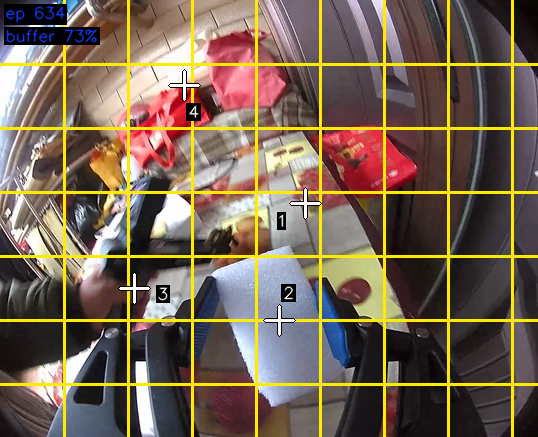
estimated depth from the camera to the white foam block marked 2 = 105 mm
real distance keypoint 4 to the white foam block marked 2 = 921 mm
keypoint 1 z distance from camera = 342 mm
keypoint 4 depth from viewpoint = 664 mm
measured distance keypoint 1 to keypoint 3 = 281 mm
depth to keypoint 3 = 176 mm
